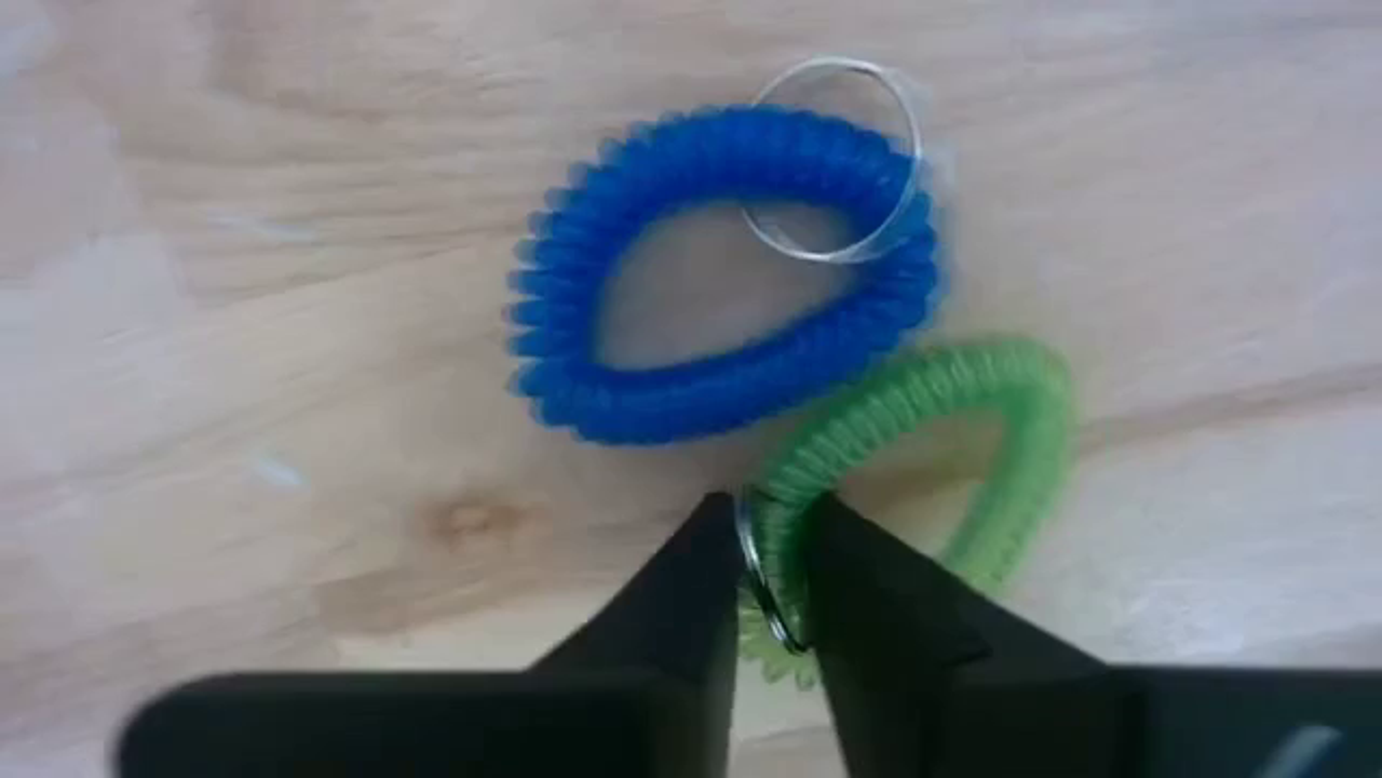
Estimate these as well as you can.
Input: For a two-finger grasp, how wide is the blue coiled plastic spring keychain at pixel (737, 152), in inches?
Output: 2.1 inches
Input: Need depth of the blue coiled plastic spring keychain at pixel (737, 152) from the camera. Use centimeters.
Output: 8.1 centimeters
